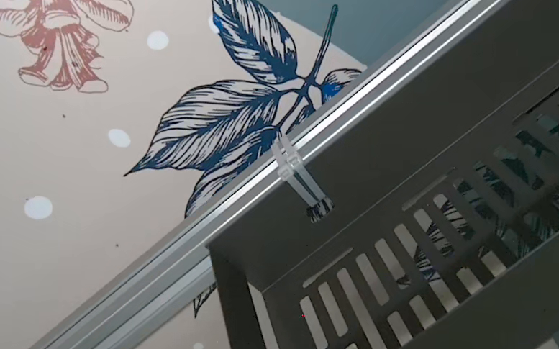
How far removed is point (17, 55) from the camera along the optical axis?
30.1 centimetres

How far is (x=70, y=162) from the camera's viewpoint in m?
0.324

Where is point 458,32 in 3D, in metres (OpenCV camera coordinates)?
(0.096, -0.070, 0.258)

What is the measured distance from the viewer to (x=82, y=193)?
13.01 inches

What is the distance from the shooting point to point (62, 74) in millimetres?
307

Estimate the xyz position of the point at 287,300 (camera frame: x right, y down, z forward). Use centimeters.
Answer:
(0.6, 7.4, 30.0)

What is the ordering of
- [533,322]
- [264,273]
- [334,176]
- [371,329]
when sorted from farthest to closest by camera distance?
[264,273]
[334,176]
[371,329]
[533,322]

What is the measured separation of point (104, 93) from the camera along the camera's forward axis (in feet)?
1.027

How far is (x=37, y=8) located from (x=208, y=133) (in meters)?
0.117

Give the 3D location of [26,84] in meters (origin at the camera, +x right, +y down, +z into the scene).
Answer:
(-0.151, -0.050, 0.306)

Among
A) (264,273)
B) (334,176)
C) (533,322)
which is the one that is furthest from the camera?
(264,273)

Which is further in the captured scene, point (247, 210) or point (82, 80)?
point (82, 80)

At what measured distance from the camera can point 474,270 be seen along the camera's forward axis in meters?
0.238

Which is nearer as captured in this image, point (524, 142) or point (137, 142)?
point (524, 142)

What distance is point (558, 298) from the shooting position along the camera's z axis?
0.184 m

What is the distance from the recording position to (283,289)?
0.306m

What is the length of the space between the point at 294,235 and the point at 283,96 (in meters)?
0.088

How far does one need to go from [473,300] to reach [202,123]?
0.209 m

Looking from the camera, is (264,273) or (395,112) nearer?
(395,112)

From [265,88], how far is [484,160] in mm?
143

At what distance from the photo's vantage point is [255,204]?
0.278 metres

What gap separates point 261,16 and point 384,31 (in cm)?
8.0

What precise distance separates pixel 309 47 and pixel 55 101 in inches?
6.34
